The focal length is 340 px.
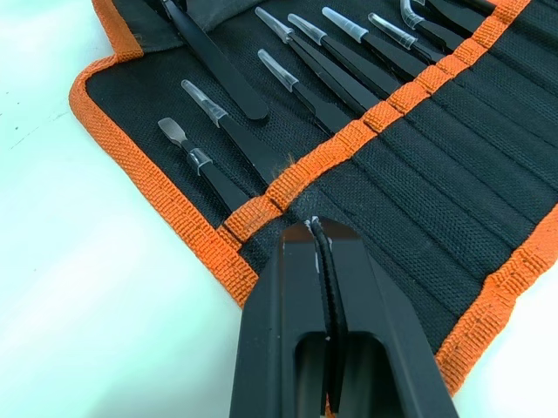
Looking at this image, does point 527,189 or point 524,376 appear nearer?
point 524,376

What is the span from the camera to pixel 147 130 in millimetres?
129

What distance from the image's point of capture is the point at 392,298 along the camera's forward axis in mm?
66

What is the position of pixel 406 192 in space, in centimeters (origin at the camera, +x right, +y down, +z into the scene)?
(4.4, -0.4, 11.8)

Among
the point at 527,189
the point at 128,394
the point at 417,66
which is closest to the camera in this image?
the point at 128,394

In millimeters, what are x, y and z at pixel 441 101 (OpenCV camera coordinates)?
(66, -41, 137)

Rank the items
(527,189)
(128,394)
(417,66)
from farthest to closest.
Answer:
(417,66), (527,189), (128,394)

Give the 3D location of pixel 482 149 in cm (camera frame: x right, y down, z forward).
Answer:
(7.6, -2.0, 12.6)

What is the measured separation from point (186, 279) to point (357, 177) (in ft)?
0.216

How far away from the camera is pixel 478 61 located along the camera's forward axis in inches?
5.85

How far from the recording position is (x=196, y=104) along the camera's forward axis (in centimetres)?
13.5

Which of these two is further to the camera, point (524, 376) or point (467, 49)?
point (467, 49)

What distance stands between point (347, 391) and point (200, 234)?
0.218 ft

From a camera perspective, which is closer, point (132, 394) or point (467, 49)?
point (132, 394)

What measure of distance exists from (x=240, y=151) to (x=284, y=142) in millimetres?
17

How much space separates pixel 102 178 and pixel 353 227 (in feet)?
0.285

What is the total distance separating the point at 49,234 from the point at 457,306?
12.8 centimetres

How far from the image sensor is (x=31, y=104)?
5.23 inches

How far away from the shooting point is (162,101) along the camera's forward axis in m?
0.136

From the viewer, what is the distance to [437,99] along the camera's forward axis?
0.137 meters

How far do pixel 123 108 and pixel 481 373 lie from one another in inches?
5.85

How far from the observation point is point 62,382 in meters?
0.089

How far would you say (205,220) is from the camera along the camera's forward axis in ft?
0.372
